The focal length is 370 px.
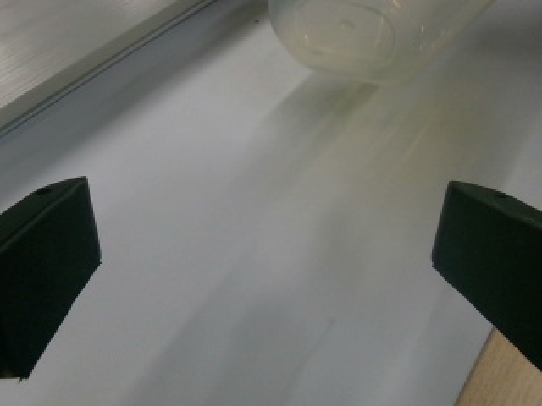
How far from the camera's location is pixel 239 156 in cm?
18.3

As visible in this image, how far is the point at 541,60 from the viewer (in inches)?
9.00

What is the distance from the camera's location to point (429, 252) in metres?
0.154

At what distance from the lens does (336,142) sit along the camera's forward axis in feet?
0.618

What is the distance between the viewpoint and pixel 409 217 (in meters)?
0.164

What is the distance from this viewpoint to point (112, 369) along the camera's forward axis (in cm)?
12.5

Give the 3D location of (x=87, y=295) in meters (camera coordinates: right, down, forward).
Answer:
(-0.073, 0.037, 0.141)

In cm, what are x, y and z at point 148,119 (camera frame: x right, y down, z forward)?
(-6.8, -4.6, 19.8)

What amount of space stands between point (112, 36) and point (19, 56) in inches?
2.21

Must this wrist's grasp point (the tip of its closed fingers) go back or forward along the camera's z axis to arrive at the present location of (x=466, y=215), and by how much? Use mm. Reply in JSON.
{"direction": "back", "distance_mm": 25}

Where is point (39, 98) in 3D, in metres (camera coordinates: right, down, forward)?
(-0.129, -0.058, 0.194)

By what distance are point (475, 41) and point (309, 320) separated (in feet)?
0.688

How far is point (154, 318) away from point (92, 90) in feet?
0.490

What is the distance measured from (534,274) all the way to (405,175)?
0.109 meters

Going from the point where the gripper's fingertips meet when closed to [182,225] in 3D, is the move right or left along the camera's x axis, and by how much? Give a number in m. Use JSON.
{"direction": "left", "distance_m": 0.040}

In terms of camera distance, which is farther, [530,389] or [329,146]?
[329,146]

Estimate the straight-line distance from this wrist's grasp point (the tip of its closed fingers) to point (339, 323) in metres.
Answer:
0.055

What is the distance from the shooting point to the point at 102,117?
0.652ft

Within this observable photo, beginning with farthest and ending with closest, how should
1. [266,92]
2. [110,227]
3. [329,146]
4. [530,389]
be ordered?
[266,92] → [329,146] → [110,227] → [530,389]

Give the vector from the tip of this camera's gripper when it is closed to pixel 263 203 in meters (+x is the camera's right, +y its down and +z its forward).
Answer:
(-0.004, -0.002, 0.055)

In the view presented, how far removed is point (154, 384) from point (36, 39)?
218 mm

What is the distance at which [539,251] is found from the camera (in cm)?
7.1

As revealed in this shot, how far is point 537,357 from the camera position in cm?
7.2

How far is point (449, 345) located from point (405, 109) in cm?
12.3

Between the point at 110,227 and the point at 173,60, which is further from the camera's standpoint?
the point at 173,60

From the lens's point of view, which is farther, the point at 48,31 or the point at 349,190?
the point at 48,31

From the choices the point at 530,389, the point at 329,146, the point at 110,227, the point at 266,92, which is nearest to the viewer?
the point at 530,389
